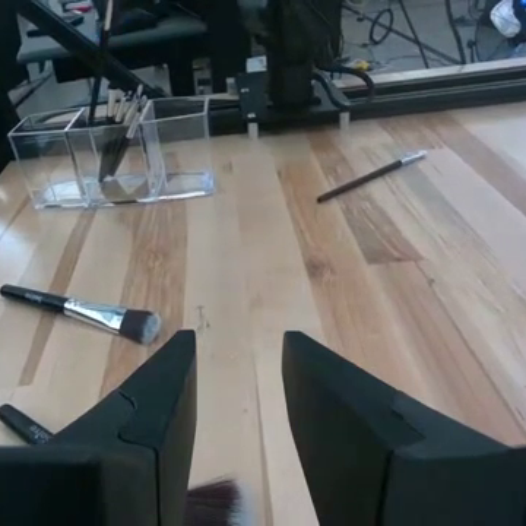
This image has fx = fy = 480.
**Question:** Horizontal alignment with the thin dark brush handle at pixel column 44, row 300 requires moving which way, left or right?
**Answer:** The thin dark brush handle at pixel column 44, row 300? left.

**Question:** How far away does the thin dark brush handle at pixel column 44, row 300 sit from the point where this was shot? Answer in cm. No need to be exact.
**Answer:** Somewhere near 33 centimetres.

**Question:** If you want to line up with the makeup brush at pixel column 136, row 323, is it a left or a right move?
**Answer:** Going by the photo, left.

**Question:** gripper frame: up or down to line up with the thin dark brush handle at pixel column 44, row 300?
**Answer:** It's down.

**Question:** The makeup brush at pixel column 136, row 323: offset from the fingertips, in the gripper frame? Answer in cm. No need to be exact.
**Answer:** Move 5 centimetres left, 8 centimetres down and 17 centimetres forward.

